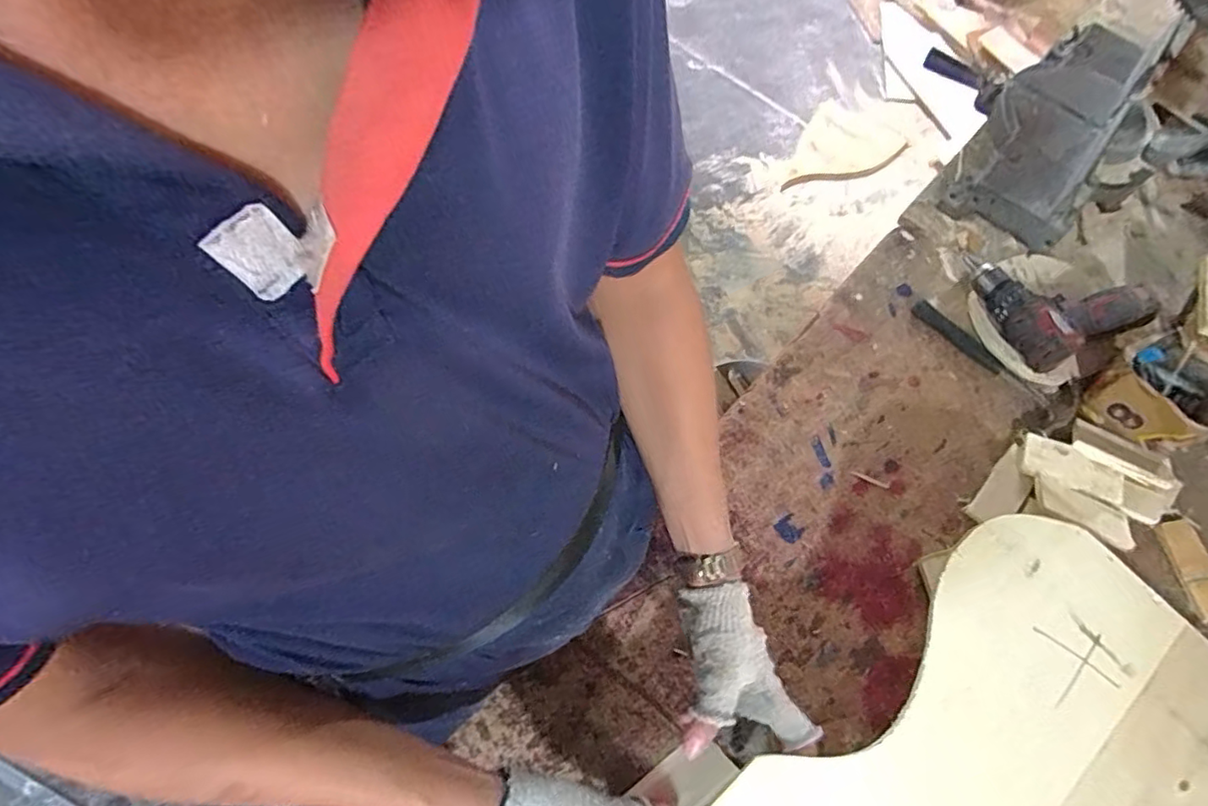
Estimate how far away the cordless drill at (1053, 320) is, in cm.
75.2
